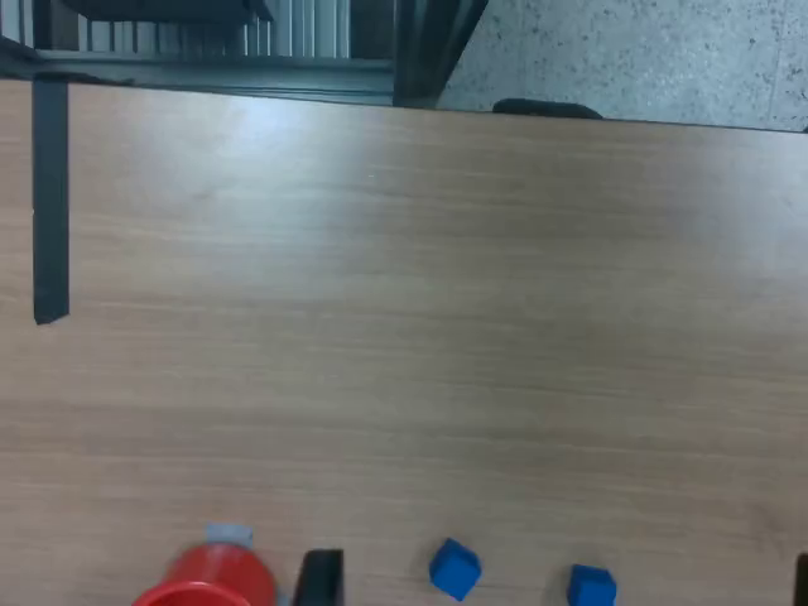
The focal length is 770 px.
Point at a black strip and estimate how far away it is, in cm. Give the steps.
Position in the image: (48, 202)
Edge pixels: (50, 80), (50, 322)
Apparent size = 322 − 80 = 242 px
True size ≈ 15.6 cm
Depth = focal length × true size ÷ apparent size = 770 × 15.6 ÷ 242 = 49.6 cm
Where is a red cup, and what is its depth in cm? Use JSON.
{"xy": [207, 583], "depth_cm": 46.9}
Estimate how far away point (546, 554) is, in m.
0.548
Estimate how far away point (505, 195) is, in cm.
51.3
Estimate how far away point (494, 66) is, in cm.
125.1
